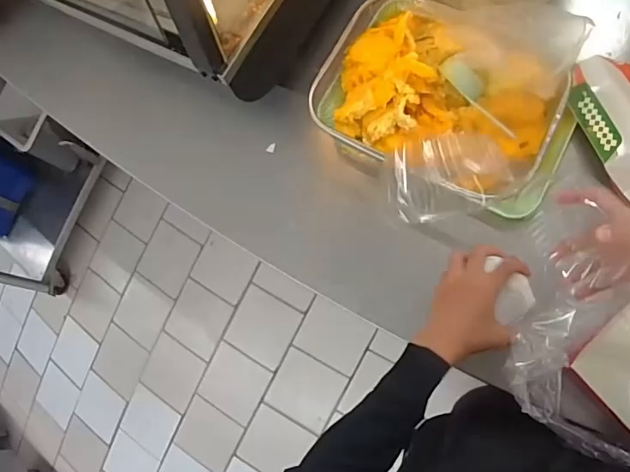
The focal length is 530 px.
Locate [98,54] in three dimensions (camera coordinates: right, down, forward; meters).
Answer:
(-0.401, -0.308, 0.854)

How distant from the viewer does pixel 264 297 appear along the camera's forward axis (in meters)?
1.490

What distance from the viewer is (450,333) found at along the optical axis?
486mm

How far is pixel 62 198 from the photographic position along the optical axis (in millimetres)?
1585

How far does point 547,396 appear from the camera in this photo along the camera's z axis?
477mm

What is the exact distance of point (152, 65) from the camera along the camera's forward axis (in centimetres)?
80.2

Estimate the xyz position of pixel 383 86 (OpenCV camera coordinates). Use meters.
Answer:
(0.079, -0.174, 0.594)

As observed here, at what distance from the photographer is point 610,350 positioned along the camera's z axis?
46.2cm

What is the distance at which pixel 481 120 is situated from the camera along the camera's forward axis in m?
0.564

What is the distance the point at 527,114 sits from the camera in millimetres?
562

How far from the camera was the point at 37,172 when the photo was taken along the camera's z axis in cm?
157.3
